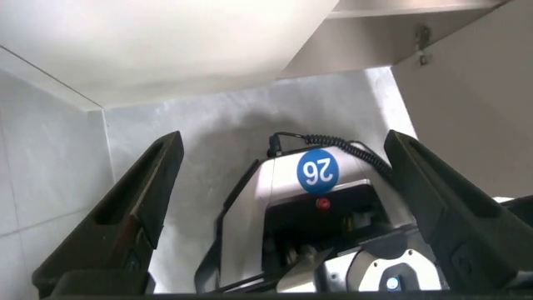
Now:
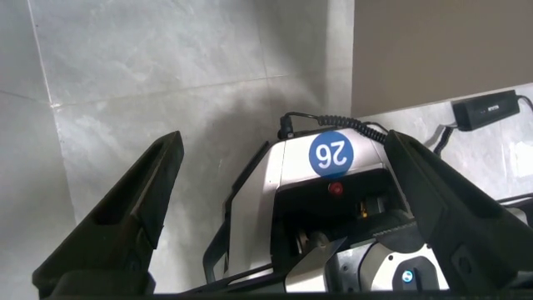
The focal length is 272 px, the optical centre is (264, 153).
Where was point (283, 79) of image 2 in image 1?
hidden
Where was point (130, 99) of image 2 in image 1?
[186, 192]
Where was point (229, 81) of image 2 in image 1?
hidden
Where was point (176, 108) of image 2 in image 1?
hidden
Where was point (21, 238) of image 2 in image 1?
out of view
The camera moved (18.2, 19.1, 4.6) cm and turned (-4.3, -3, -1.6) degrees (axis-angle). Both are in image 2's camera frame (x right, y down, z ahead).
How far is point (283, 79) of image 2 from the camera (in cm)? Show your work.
Same point in image 1: hidden, so can't triangulate
Depth ~ 80.4 cm
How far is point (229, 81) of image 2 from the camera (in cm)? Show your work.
Same point in image 1: hidden, so can't triangulate
Depth ~ 77.2 cm
